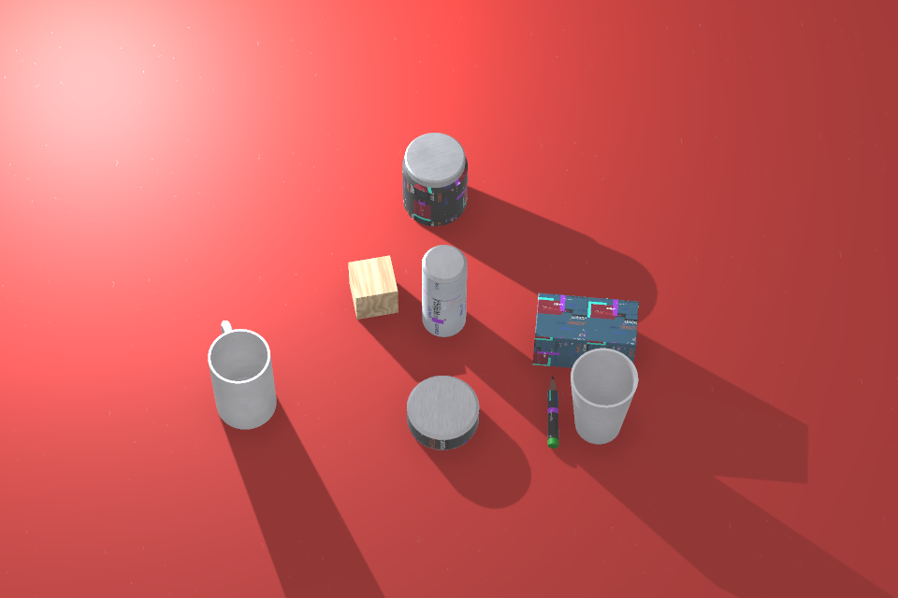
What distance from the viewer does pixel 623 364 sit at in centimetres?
252.7

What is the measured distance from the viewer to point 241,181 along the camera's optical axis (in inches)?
109.15

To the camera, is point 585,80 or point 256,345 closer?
point 256,345

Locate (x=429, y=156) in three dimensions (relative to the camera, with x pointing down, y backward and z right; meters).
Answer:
(-0.173, -2.672, -0.023)

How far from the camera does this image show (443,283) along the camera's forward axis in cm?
254.7

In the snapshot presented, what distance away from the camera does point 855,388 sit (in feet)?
8.622

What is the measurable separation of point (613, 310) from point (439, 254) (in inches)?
8.61

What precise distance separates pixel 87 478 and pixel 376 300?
15.79 inches

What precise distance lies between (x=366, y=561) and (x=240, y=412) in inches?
8.97

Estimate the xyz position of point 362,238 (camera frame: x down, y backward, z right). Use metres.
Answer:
(-0.075, -2.731, -0.107)

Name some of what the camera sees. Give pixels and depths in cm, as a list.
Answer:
- box (582, 328): 258.7 cm
- marker (553, 415): 259.3 cm

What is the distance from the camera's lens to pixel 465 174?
2682 millimetres

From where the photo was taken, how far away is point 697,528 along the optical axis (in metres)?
2.534

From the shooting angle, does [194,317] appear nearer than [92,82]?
Yes

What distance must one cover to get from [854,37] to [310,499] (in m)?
0.964

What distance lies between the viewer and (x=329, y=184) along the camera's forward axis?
277.1 centimetres

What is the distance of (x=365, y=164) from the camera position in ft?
9.142
